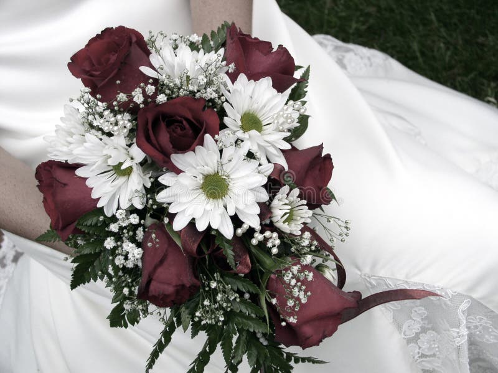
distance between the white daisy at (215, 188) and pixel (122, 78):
9.9 cm
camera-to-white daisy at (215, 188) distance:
44.1 cm
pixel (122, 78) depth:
46.6 cm
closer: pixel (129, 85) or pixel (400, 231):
pixel (129, 85)
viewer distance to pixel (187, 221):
43.7 cm
